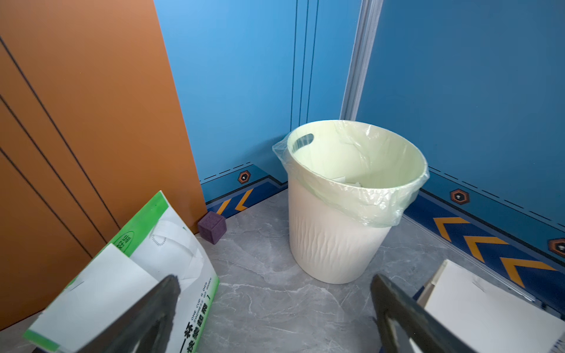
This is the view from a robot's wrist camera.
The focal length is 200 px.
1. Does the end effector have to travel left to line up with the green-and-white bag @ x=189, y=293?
yes
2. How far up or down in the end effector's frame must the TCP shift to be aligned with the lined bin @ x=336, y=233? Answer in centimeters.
down: 17.3
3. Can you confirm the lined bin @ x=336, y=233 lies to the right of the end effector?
yes
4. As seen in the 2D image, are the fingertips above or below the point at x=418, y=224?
below
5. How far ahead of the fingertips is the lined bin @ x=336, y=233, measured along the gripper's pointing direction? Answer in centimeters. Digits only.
22.2
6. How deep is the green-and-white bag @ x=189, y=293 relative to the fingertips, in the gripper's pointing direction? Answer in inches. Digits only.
6.6
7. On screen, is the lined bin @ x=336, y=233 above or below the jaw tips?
above
